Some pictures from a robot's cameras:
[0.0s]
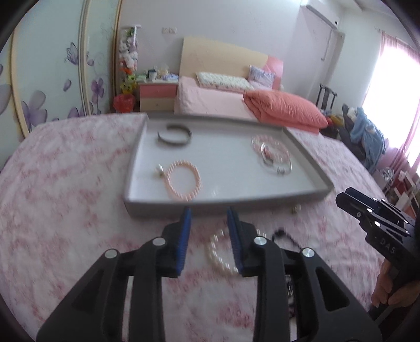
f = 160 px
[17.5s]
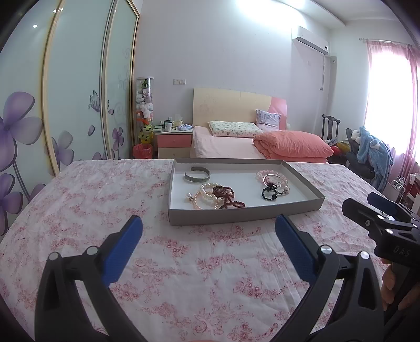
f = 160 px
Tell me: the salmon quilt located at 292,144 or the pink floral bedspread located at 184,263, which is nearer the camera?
the pink floral bedspread
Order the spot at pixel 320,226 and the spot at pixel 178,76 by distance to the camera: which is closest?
the spot at pixel 320,226
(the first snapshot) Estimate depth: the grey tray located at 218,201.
about 16.7 cm
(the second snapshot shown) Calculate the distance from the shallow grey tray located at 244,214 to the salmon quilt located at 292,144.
about 118.8 cm
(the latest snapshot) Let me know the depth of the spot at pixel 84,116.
about 92.5 cm
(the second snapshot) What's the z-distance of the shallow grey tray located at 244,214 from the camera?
about 26.1 cm
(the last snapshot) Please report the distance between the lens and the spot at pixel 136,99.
about 177.9 cm
